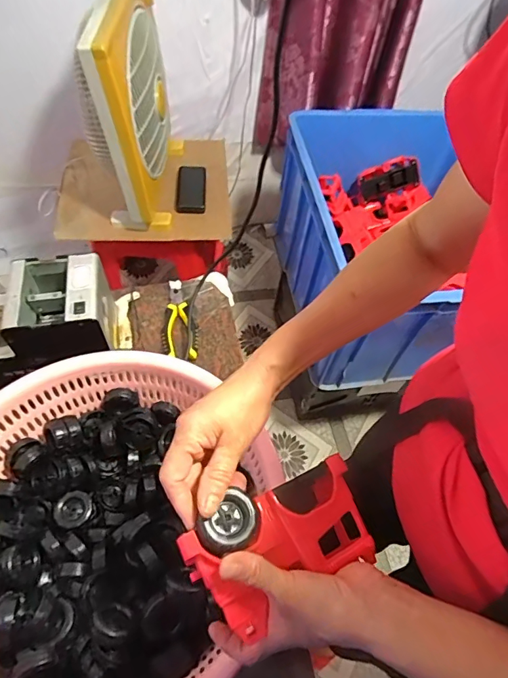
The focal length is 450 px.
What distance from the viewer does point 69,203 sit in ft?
3.748

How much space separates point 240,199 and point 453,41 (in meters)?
0.830

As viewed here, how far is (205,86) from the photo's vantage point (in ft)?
4.464

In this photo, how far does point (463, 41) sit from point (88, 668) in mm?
1796

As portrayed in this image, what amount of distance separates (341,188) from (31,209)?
1.046 m

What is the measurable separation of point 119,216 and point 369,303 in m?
0.862

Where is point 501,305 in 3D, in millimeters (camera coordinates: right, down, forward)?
(133, -18, 243)

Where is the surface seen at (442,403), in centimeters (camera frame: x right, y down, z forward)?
(15.2, 5.2, 36.4)

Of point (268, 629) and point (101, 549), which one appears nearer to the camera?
point (268, 629)

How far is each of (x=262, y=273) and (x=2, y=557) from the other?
53.44 inches

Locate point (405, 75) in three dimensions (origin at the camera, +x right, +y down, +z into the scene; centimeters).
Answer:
(48.4, -84.3, 144.5)

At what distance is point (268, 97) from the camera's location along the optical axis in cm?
140.0

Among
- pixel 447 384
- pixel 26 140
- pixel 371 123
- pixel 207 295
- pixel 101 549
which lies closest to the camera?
pixel 447 384

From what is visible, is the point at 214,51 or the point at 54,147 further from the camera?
the point at 54,147

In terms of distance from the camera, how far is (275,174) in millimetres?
1633

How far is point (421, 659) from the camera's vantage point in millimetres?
294

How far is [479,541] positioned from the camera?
30.8cm

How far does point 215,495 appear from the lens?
342 mm

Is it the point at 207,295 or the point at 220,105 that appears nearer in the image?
the point at 207,295

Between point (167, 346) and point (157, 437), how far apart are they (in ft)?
0.640

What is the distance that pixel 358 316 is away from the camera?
40.7cm

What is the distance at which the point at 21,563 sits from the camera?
505 mm

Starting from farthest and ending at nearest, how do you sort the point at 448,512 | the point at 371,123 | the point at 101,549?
the point at 371,123 → the point at 101,549 → the point at 448,512
